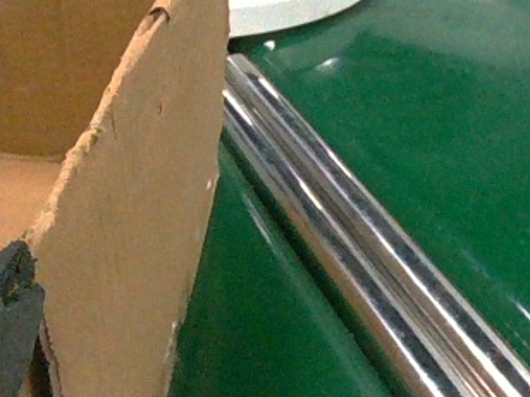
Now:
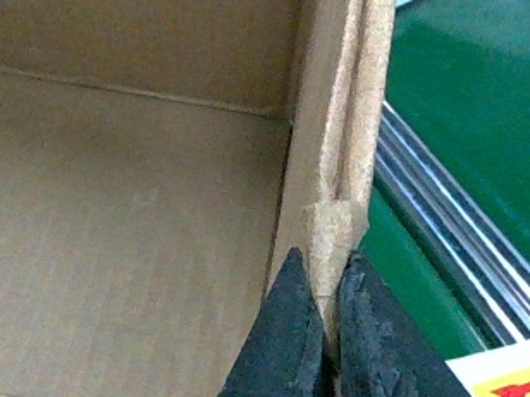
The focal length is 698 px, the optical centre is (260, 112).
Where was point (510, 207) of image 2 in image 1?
[481, 260]
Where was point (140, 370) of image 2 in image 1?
out of view
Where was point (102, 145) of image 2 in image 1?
out of view
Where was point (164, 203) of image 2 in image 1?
out of view
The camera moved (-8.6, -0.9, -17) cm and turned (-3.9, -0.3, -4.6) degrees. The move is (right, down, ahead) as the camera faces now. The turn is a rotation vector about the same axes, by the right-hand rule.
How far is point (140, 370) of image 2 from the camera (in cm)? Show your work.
Same point in image 1: out of view, so can't triangulate
Estimated depth: about 26.5 cm
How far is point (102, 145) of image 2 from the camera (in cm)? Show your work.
Same point in image 1: out of view, so can't triangulate
Estimated depth: about 32.8 cm
